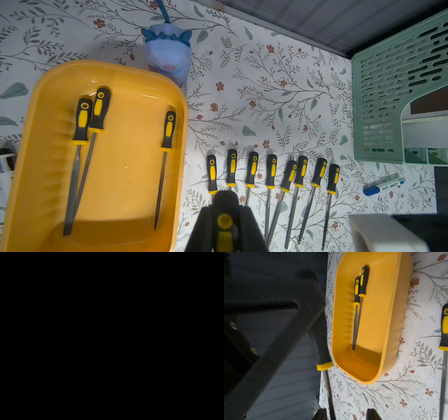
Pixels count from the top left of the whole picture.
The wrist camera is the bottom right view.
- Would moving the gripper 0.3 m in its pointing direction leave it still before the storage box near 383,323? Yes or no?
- no
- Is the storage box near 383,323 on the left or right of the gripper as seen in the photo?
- right
